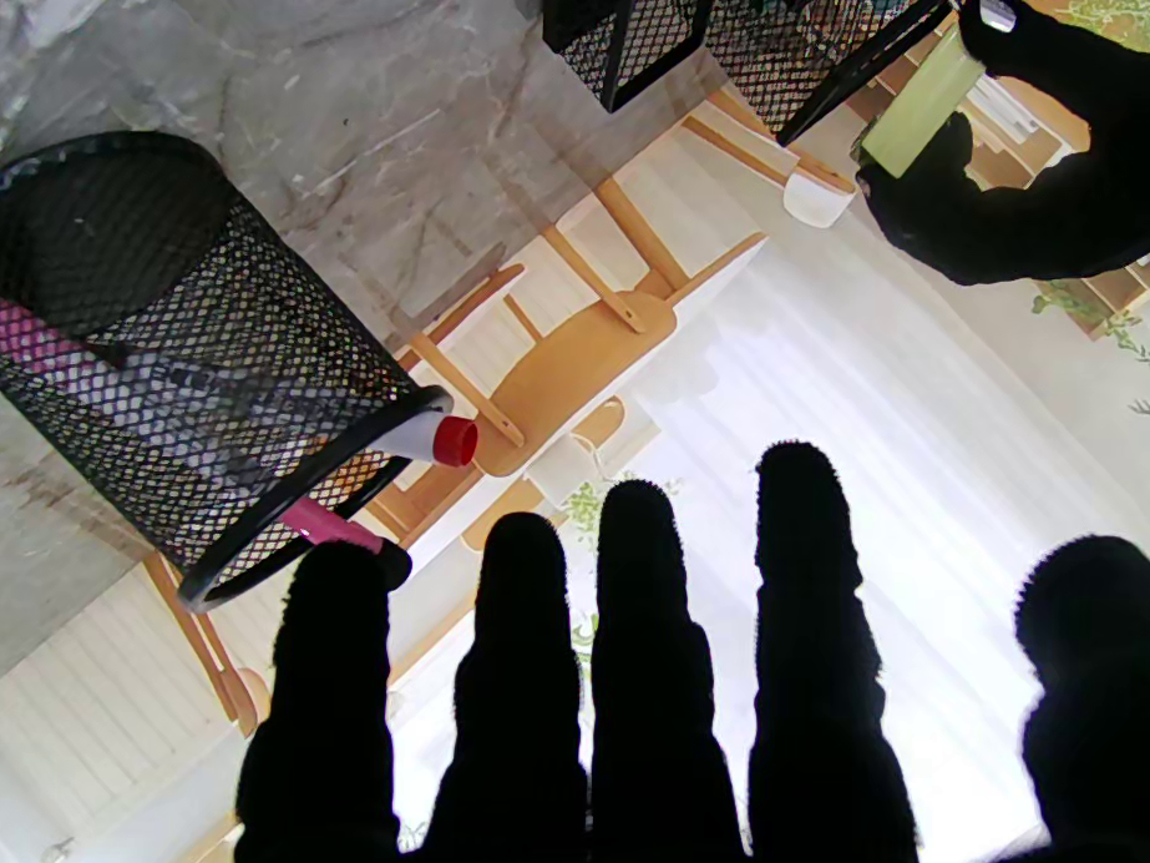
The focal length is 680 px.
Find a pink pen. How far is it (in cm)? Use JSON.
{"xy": [8, 331], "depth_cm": 16.1}
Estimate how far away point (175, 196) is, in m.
0.18
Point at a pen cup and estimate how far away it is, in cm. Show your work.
Location: (147, 362)
Opposite edges: (70, 462), (295, 252)
Span in pixels = √((295 − 70)² + (462 − 252)²) = 308 px
Real span ≈ 7.8 cm
Distance from the camera = focal length × real span / span in pixels = 680 × 7.8 / 308 = 17.2 cm
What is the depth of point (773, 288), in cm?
50.1
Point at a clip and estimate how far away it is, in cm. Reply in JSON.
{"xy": [923, 107], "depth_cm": 24.8}
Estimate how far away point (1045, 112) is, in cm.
54.3
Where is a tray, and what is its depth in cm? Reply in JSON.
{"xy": [755, 38], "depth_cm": 24.8}
